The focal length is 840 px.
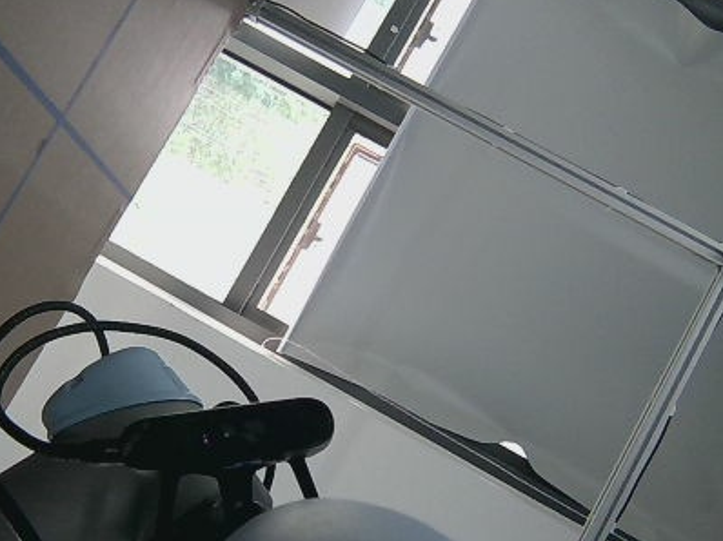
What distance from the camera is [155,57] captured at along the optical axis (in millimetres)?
1161

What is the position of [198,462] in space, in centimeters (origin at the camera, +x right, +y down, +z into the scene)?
(-6.5, 7.7, 33.3)

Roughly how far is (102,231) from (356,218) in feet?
4.64

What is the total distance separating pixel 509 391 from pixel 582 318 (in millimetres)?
320

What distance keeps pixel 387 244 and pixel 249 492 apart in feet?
7.64

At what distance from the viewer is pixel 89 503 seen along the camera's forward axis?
428mm

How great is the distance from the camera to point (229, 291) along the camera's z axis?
9.114ft

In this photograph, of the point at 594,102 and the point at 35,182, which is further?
the point at 594,102

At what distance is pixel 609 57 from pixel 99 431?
8.839 feet

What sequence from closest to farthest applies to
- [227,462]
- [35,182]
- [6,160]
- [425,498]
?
[227,462] < [6,160] < [35,182] < [425,498]

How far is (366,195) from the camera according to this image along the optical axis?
2.68m

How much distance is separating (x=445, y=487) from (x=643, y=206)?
4.274 feet

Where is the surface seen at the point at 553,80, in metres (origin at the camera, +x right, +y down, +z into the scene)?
(0.619, -0.615, 2.827)

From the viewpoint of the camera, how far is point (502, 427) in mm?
2599

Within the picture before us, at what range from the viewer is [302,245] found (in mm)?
2839

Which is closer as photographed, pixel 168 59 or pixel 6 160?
pixel 6 160

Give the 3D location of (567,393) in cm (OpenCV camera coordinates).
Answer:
(63.1, 37.8, 262.4)

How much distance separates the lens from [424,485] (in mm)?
2439

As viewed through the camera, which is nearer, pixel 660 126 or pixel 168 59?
pixel 168 59

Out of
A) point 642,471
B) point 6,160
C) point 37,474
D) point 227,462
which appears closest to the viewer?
point 227,462

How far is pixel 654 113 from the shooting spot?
283.4 centimetres

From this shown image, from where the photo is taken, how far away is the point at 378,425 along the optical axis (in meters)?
2.46

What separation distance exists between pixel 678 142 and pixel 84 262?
2.14 m
